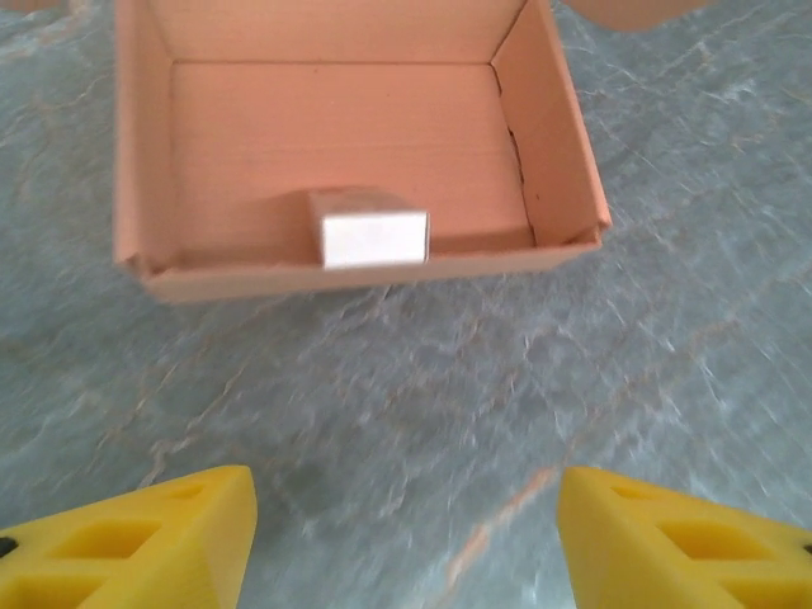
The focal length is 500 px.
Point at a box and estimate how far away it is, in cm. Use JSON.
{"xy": [258, 102], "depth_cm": 20.2}
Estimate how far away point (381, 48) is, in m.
0.210
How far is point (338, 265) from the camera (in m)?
0.142
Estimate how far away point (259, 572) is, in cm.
15.5
